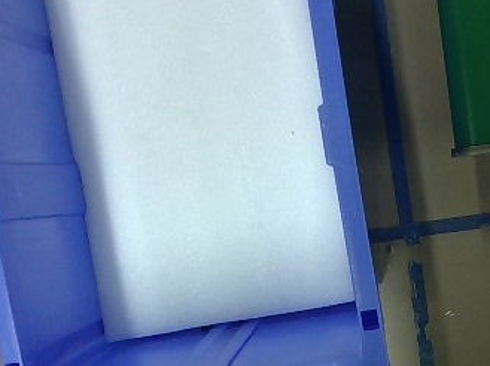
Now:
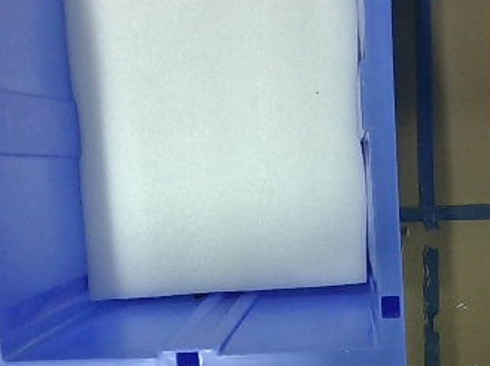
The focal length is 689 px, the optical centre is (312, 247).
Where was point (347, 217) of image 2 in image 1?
[332, 243]
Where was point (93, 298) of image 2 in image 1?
[109, 339]
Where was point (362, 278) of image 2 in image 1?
[351, 297]
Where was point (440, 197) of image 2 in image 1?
[417, 214]
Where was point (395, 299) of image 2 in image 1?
[373, 313]
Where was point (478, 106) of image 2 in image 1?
[443, 128]
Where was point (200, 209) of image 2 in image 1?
[198, 248]
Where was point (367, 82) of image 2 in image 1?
[326, 123]
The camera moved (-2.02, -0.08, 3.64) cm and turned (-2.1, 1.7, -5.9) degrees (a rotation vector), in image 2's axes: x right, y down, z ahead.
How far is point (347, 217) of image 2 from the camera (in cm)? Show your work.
Match in image 1: (332, 243)
Lens distortion: small
Corrected for the turn = (332, 243) rotated by (2.1, -1.7, 5.9) degrees = (313, 219)
Parallax in x = 313 - 347 = -34 px
Pixels from centre = 313 - 312 = 1 px
Depth = (focal length * move right - pixels from centre * move ahead) / parallax = (689 * (-2.02) - 1 * 3.64) / (-34) = (-1391.78 - 3.64) / (-34) = -1395.42 / (-34) = 41.0 cm
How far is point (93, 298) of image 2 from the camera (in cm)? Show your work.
Match in image 1: (109, 339)
Lens distortion: small
Corrected for the turn = (109, 339) rotated by (2.1, -1.7, 5.9) degrees = (80, 292)
Parallax in x = 80 - 93 = -13 px
Pixels from centre = 80 - 312 = -232 px
Depth = (focal length * move right - pixels from centre * move ahead) / parallax = (689 * (-2.02) - (-232) * 3.64) / (-13) = (-1391.78 - (-844.48)) / (-13) = -547.3 / (-13) = 42.1 cm
